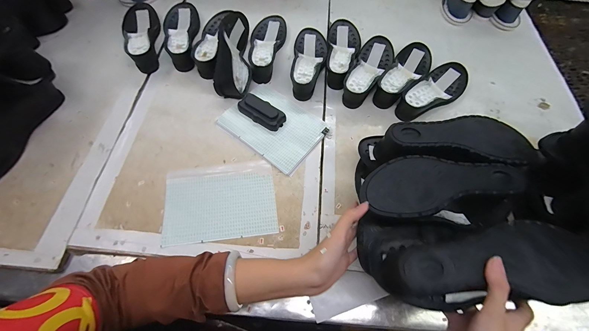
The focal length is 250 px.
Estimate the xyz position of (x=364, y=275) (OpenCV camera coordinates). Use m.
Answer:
(0.128, 0.202, 0.454)

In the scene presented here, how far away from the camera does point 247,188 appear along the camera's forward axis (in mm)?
490

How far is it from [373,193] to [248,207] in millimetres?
236

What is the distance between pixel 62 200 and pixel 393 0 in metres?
0.997

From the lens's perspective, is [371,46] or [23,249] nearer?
[23,249]

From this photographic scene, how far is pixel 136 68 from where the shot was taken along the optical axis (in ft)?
2.011

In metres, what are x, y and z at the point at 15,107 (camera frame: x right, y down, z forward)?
(-0.541, -0.113, 0.482)

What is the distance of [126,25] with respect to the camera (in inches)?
26.05

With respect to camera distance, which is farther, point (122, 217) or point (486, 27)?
point (486, 27)

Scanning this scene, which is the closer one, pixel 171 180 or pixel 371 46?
pixel 171 180

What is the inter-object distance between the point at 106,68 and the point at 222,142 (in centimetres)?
38.3

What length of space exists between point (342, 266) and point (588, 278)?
0.906 ft

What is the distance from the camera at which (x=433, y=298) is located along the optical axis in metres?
0.333

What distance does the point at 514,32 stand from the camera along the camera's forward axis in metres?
0.755

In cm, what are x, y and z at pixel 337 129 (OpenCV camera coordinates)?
(9.9, -8.2, 57.1)

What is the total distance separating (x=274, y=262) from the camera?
314 mm

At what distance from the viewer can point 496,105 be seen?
24.26 inches

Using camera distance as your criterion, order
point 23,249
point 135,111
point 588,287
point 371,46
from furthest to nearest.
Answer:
point 371,46
point 135,111
point 23,249
point 588,287

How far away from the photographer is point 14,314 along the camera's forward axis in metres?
0.226

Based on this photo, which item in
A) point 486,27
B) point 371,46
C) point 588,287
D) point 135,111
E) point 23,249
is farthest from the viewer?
point 486,27

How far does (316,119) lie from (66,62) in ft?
2.115

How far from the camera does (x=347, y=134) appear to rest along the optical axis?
22.32 inches

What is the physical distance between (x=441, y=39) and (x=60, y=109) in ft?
3.228
